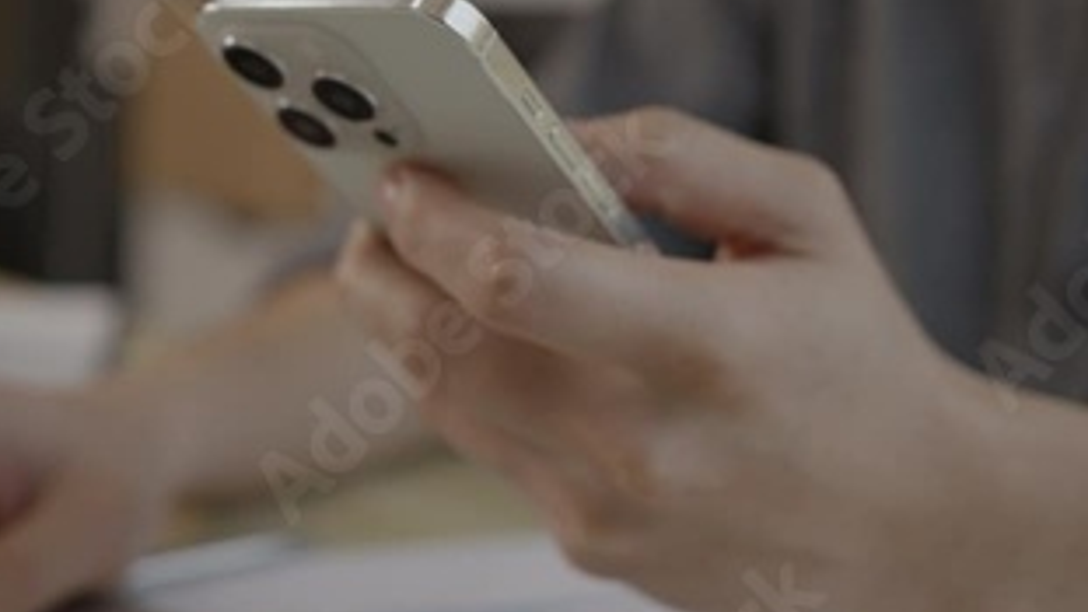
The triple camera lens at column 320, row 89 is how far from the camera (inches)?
27.0 inches
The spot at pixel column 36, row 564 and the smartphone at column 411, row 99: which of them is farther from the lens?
The spot at pixel column 36, row 564
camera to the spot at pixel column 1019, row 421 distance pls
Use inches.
28.4 inches
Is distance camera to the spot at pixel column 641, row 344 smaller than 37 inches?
Yes
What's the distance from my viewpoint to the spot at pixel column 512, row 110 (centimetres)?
65.0 centimetres
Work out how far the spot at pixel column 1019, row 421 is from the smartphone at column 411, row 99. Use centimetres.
17.1 centimetres
